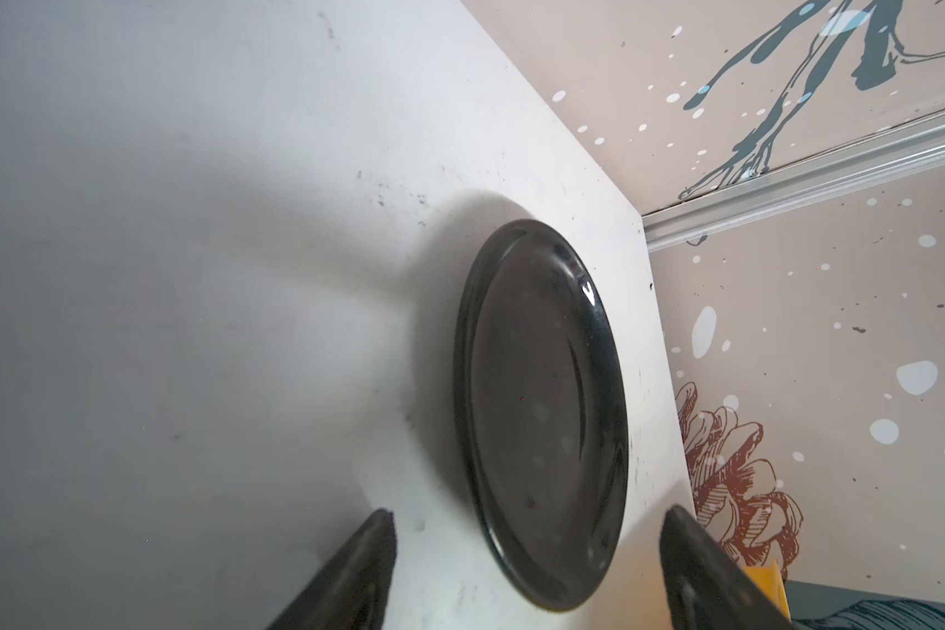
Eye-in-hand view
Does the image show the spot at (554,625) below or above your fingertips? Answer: Below.
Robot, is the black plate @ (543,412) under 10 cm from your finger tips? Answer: Yes.
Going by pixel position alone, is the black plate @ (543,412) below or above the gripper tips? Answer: Above.
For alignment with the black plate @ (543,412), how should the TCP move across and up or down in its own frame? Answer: Right by 1.0 cm / down by 3.0 cm.
